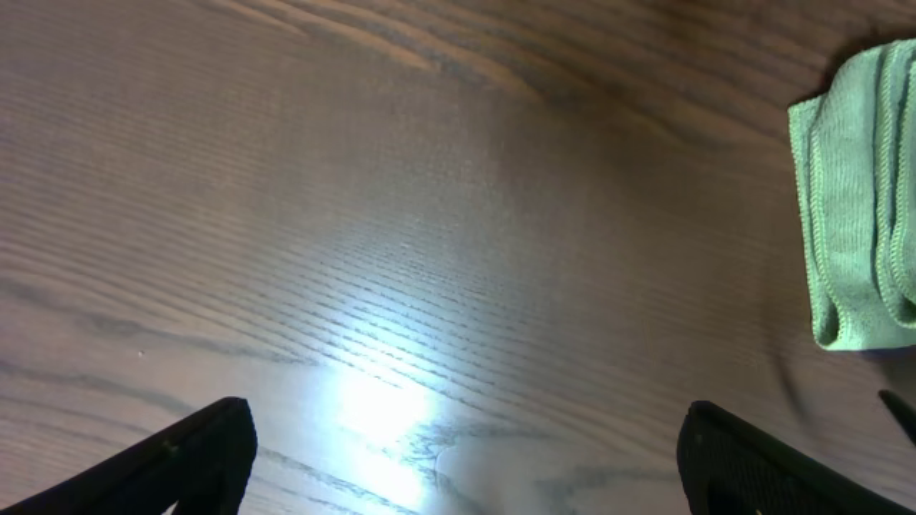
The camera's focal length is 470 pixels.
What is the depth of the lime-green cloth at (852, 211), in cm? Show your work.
True span ≈ 15.0 cm
Edge pixels: (852, 59), (852, 349)
Apparent span = 349 - 59 = 290 px
Distance from the camera = focal length * true span / apparent span = 470 * 15.0 / 290 = 24.3 cm
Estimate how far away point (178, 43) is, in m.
0.257
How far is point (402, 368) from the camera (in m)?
0.274
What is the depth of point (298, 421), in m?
0.282
